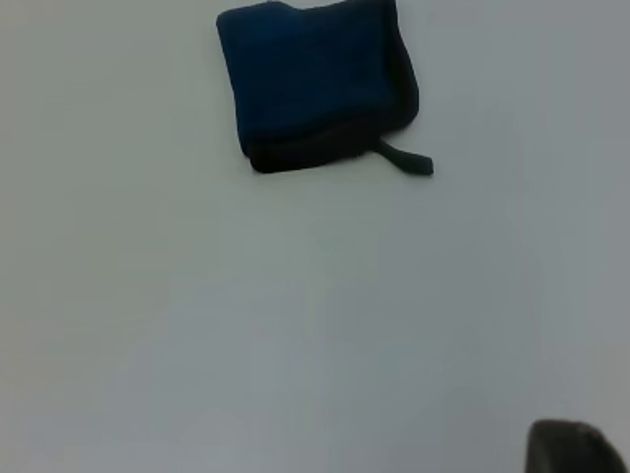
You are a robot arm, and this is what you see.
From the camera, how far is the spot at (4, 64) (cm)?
60.9 cm
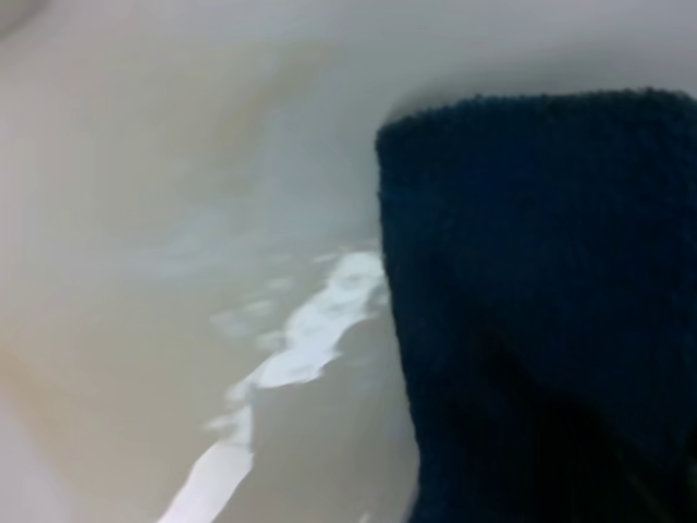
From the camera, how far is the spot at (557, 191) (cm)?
11.6 cm
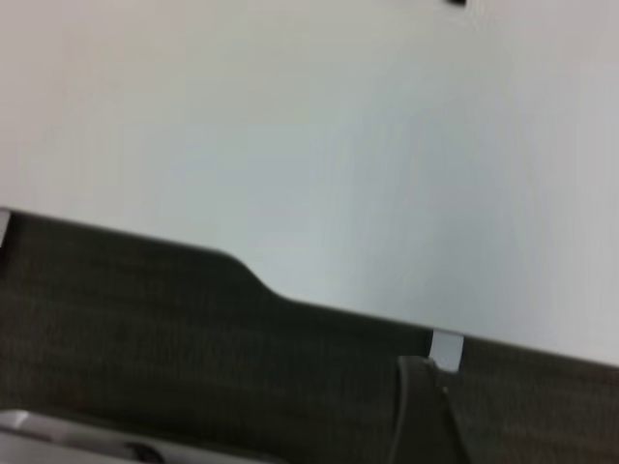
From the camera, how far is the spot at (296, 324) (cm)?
118.5 cm
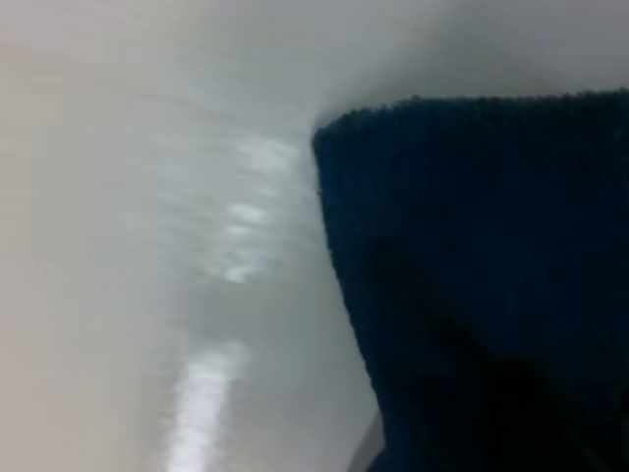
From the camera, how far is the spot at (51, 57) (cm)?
10.3 cm
